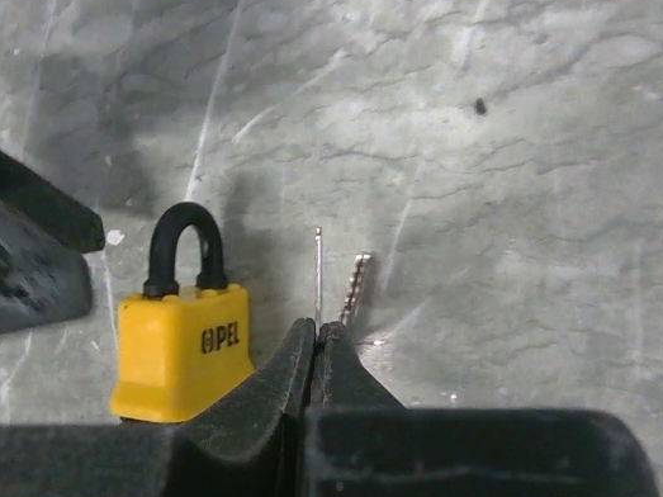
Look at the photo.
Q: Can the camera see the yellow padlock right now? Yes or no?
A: yes
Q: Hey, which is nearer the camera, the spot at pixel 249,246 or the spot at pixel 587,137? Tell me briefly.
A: the spot at pixel 587,137
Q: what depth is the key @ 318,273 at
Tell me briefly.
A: Around 18.2 cm.
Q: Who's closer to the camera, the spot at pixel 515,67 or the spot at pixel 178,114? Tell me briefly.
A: Pretty sure it's the spot at pixel 515,67.
